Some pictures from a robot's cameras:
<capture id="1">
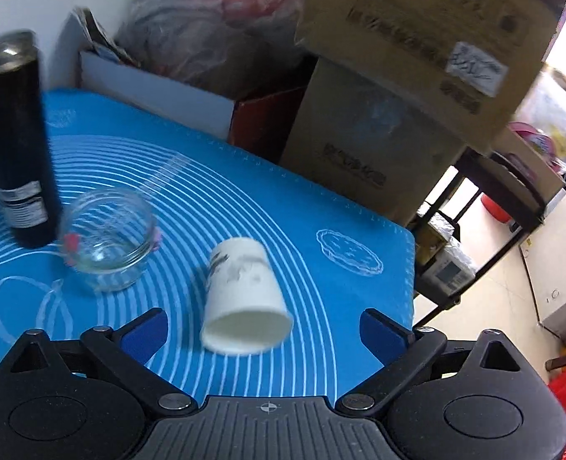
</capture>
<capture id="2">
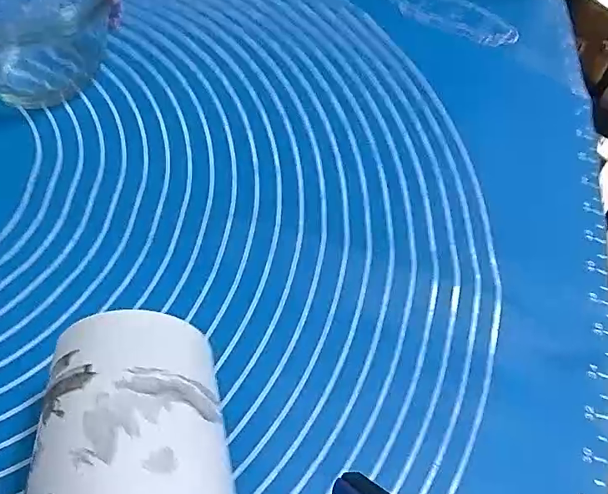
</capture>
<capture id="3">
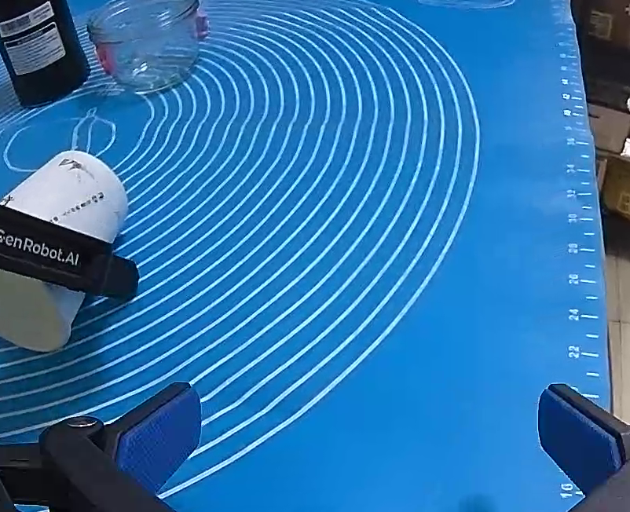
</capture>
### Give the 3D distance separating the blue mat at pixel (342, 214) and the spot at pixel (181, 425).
roughly 174 millimeters

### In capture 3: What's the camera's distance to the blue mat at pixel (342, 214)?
roughly 285 millimeters

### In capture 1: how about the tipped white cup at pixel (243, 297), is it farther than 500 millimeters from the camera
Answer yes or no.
no

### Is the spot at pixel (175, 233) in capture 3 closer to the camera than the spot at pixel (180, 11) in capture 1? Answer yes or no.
yes

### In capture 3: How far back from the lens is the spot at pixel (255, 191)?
roughly 307 millimeters

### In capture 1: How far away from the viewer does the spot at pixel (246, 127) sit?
roughly 452 millimeters

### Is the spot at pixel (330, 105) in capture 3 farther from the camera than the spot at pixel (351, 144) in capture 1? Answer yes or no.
no

